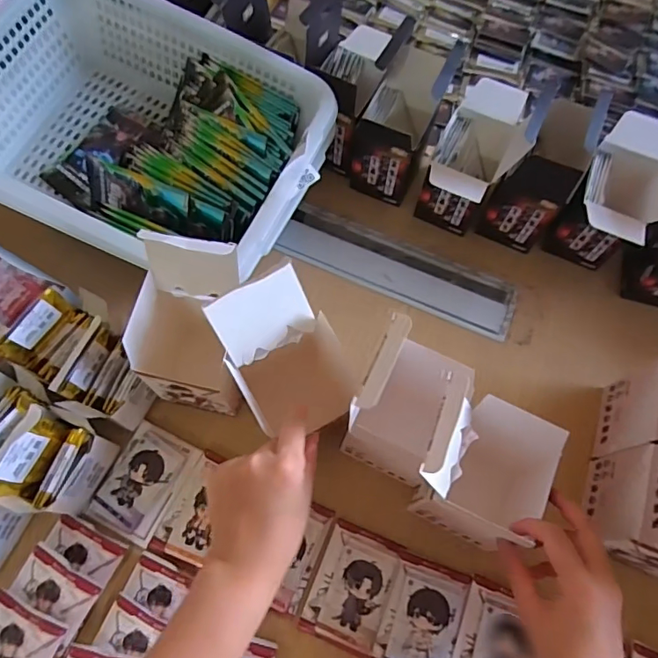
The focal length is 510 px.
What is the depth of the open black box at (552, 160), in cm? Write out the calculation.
Edges: (602, 92), (523, 252)
Actual size ≈ 20.0 cm
Size in pixels = √((602 − 523)² + (252 − 92)²) = 178 px
Distance = focal length × actual size ÷ size in pixels = 510 × 20.0 ÷ 178 = 57.3 cm
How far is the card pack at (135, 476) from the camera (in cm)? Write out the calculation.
Edges: (172, 434), (113, 531)
Actual size ≈ 11.1 cm
Size in pixels = √((172 − 113)² + (531 − 434)²) = 114 px
Distance = focal length × actual size ÷ size in pixels = 510 × 11.1 ÷ 114 = 49.7 cm
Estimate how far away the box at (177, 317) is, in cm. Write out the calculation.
Edges: (181, 237), (181, 403)
Actual size ≈ 15.6 cm
Size in pixels = 403 − 237 = 166 px
Distance = focal length × actual size ÷ size in pixels = 510 × 15.6 ÷ 166 = 47.9 cm
